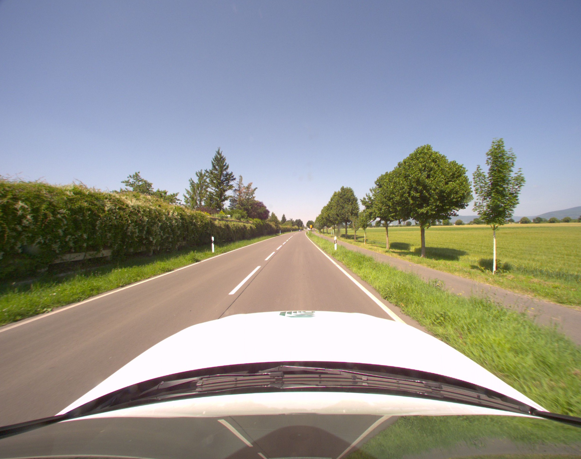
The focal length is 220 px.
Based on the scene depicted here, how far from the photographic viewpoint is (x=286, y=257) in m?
11.9

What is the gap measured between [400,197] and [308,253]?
8.07 meters

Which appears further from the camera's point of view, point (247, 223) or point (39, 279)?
point (247, 223)

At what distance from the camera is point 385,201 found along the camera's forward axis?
17.0 m

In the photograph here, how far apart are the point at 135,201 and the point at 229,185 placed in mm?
32322

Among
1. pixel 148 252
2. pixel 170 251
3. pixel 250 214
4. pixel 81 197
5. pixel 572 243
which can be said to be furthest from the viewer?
pixel 250 214

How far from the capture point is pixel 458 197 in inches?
564

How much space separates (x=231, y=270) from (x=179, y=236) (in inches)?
281

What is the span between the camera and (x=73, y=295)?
527cm

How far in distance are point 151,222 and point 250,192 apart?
31.9 metres

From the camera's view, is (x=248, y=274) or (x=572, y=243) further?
(x=572, y=243)

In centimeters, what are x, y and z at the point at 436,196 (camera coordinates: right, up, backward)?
(940, 209, -1385)

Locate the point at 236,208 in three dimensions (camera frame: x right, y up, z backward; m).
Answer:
(-9.62, 3.72, -39.64)

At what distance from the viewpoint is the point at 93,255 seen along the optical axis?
806cm

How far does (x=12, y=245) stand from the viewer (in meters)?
5.91

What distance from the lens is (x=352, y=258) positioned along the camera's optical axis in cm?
903

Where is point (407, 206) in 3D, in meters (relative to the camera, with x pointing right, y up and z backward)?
(8.51, 1.61, -15.75)

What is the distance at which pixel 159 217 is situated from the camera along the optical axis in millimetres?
11859

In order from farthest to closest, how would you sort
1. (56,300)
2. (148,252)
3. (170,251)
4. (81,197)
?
1. (170,251)
2. (148,252)
3. (81,197)
4. (56,300)

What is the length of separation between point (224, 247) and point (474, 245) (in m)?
26.4

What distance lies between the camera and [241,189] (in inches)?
1600

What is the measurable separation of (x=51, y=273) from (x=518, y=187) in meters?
18.4
